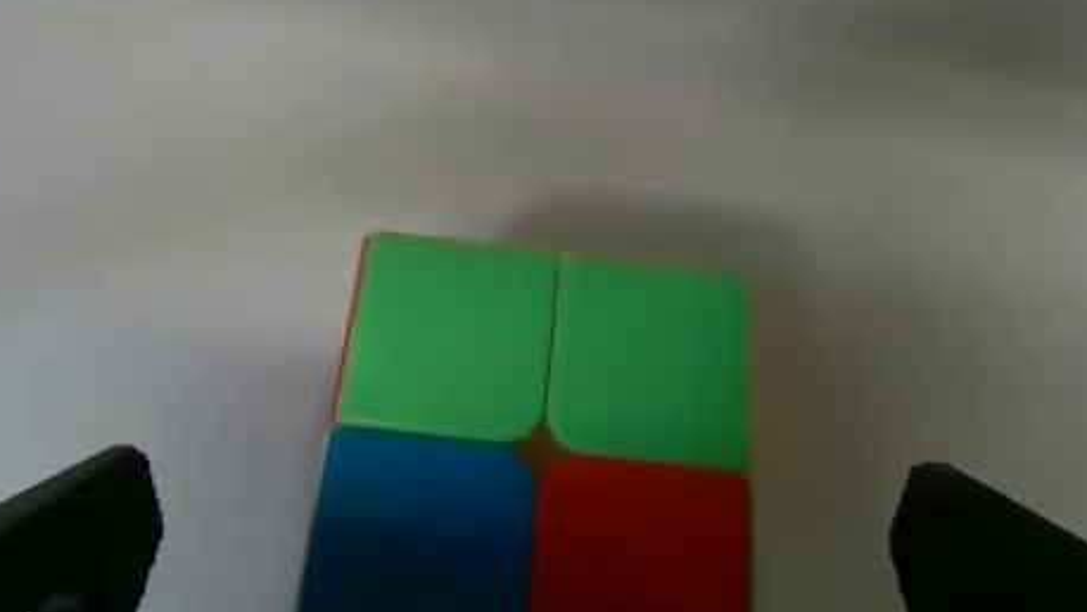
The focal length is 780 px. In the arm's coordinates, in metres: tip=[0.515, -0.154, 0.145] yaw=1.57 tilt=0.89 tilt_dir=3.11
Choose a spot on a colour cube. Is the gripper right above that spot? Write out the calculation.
Colour cube: at (544, 435)
Where the gripper would land: (530, 468)
Error right in the picture: about 0.001 m
Error up in the picture: about 0.003 m
Picture right, in the arm's axes = (cos(yaw), sin(yaw)) = (cos(1.57), sin(1.57)) = (0.001, 1.000)
Picture up, in the arm's axes = (-sin(yaw), cos(yaw)) = (-1.000, 0.001)
Move = error right * picture right + error up * picture up = 0.001 * (0.001, 1.000) + 0.003 * (-1.000, 0.001) = (-0.003, 0.001) m
New position = tip + move = (0.515, -0.154) + (-0.003, 0.001) = (0.512, -0.153) m
Distance to move = sqrt((-0.003)^2 + 0.001^2) = 0.003 m
Lined up (within 0.02 m)? 0.003 < 0.02, so yes
